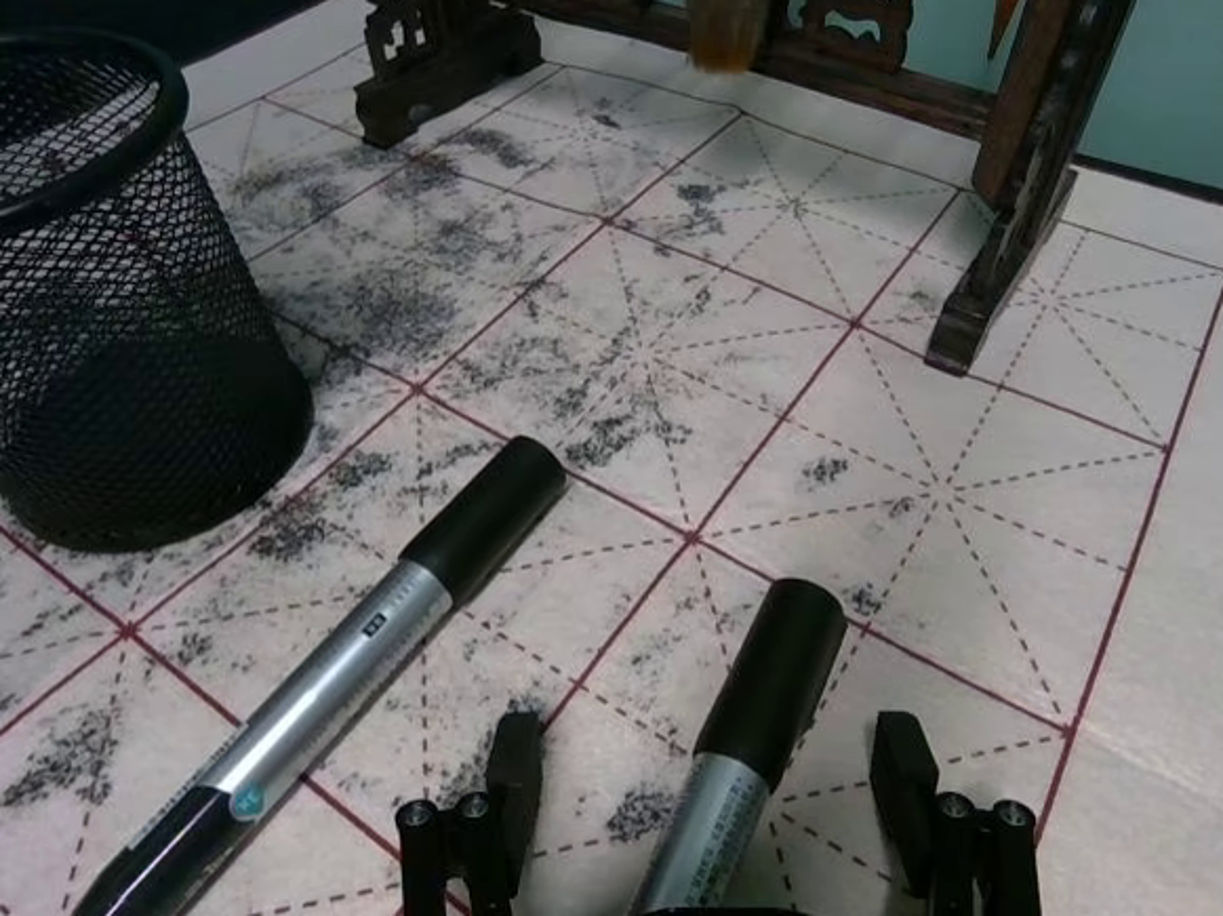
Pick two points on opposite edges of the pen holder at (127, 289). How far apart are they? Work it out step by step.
Actual size ≈ 12.0 cm
Opposite edges: (156, 51), (156, 546)
Size in pixels = 546 − 51 = 495 px
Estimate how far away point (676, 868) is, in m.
0.15
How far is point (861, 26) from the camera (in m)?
0.26
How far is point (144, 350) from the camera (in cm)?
18.5
